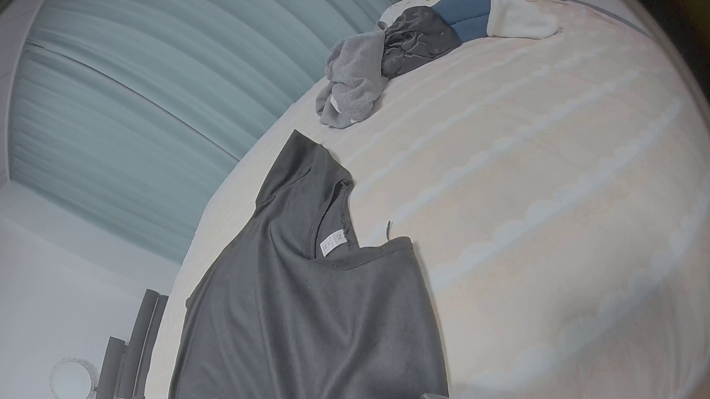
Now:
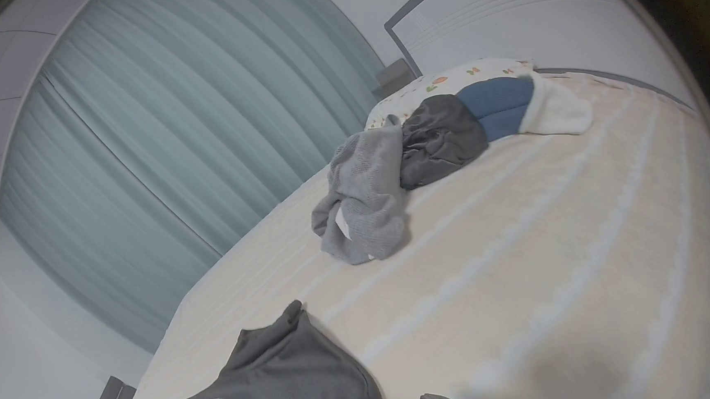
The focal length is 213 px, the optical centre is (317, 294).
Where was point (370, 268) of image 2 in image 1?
[350, 128]
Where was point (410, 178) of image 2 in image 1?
[390, 69]
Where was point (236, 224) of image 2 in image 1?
[252, 128]
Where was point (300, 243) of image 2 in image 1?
[309, 127]
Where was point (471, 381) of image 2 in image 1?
[389, 163]
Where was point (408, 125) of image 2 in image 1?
[390, 29]
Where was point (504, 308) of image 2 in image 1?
[417, 130]
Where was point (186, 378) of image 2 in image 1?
[219, 243]
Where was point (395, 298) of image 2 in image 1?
[361, 139]
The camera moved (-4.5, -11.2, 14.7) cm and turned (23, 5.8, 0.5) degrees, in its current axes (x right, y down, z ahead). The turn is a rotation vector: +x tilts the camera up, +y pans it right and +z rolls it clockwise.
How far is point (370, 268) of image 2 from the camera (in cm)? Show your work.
Same point in image 1: (350, 128)
Lens distortion: too large to triangulate
Depth ≈ 26.1 cm
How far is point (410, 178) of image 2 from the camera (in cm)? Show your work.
Same point in image 1: (390, 69)
Lens distortion: too large to triangulate
Depth ≈ 29.6 cm
